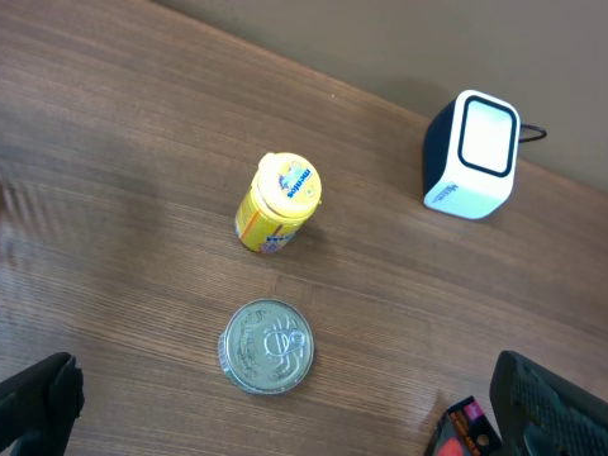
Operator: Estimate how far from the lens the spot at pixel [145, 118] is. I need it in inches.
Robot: approx. 16.3 inches
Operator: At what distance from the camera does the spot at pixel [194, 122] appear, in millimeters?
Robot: approx. 432 millimeters
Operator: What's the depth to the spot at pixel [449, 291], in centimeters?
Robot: approx. 45.6 centimeters
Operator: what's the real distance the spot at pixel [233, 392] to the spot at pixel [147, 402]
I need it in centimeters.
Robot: approx. 6.8 centimeters
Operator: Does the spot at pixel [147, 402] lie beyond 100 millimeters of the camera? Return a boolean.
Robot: true
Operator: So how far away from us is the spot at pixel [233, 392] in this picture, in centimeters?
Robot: approx. 33.7 centimeters
